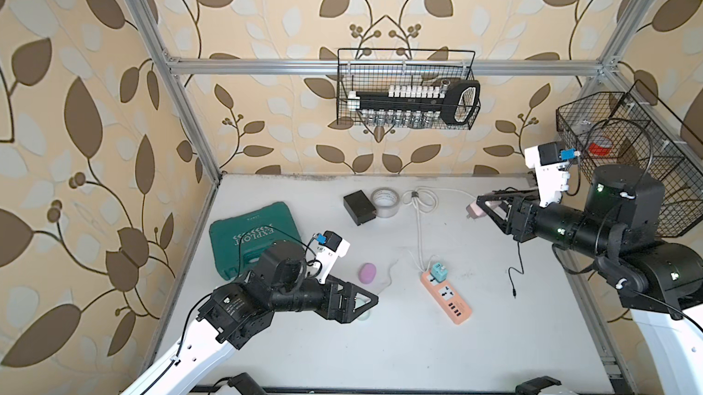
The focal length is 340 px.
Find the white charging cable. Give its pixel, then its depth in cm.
(407, 260), 99.8 cm
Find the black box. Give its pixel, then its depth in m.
(362, 210), 1.079 m
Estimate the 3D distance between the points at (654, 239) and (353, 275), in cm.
68.6
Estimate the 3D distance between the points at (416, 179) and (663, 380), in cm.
89.1
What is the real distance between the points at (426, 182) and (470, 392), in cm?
67.4
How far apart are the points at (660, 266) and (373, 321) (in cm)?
64.2
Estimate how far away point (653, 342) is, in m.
0.393
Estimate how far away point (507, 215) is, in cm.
52.6
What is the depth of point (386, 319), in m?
0.897
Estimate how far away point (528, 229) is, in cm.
50.0
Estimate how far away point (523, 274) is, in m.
0.733
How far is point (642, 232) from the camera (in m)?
0.404
